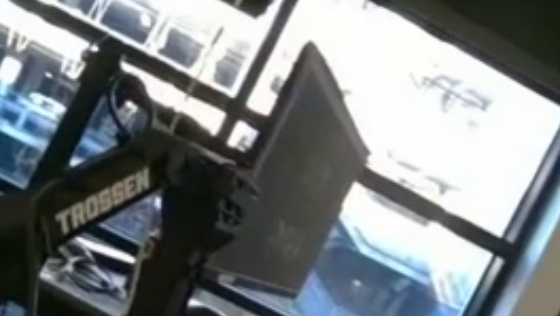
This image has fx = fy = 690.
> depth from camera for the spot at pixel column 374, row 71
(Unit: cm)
From the lens, the spot at pixel column 374, row 71 is about 371.6 cm away.
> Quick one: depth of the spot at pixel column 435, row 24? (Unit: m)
The z-distance from the camera to the spot at pixel column 435, row 24 is 3.625 m.
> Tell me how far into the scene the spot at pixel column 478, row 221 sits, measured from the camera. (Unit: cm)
From where the picture was taken, the spot at pixel column 478, row 221 is about 371.6 cm away.
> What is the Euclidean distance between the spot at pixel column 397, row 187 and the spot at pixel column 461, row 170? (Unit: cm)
From the spot at pixel column 397, row 187 to the spot at pixel column 461, row 170 it is 34.1 cm.
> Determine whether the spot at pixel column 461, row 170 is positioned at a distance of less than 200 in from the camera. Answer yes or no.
Yes.
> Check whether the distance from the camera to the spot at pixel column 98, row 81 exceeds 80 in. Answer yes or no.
No.
